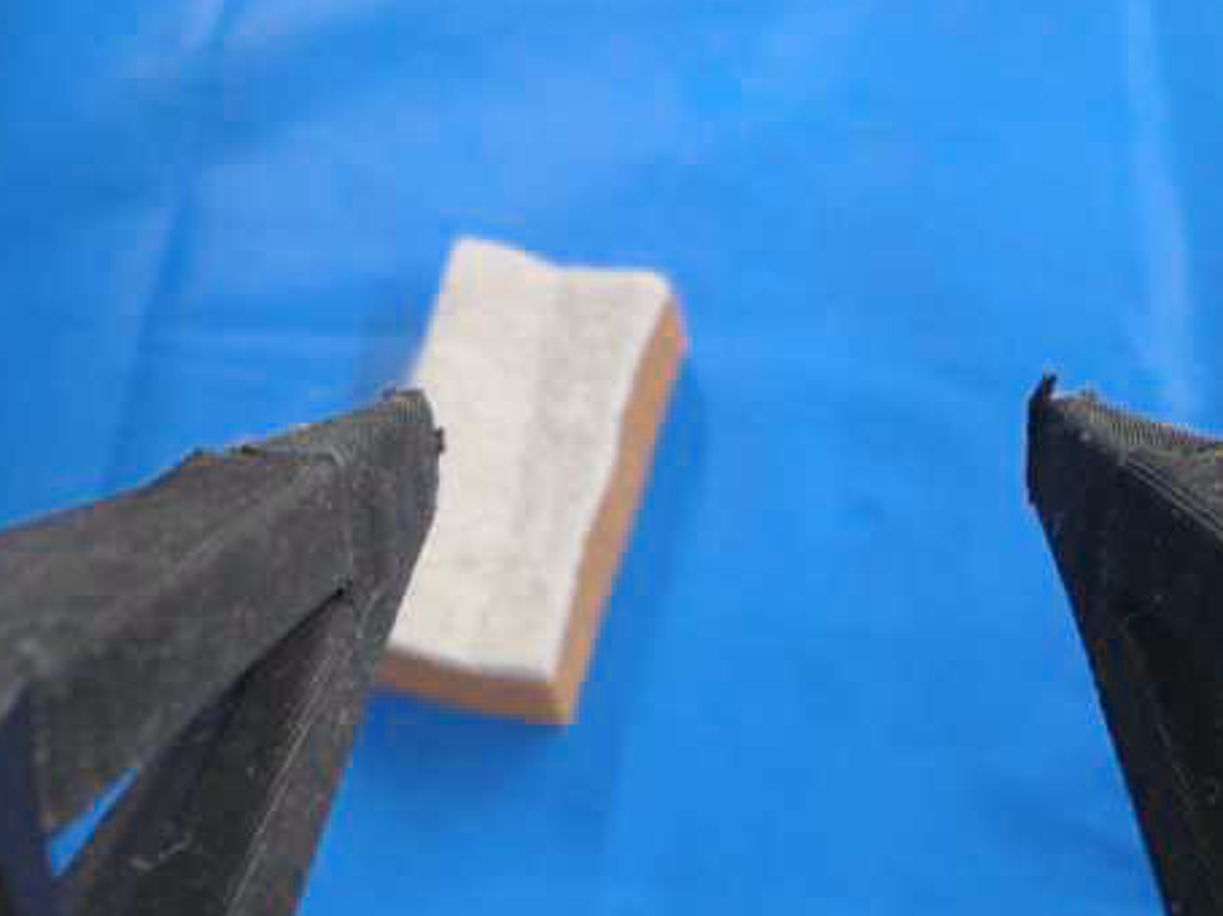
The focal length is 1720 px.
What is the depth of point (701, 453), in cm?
40.8
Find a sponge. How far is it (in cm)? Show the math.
Position in the image: (529, 475)
Endpoints: (461, 706), (571, 267)
Size in the image = sqrt((571 - 461)^2 + (706 - 267)^2) = 453 px
Actual size ≈ 10.4 cm
Depth = focal length * actual size / size in the image = 1720 * 10.4 / 453 = 39.5 cm
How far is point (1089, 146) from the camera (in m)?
0.449
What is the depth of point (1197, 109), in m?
0.454
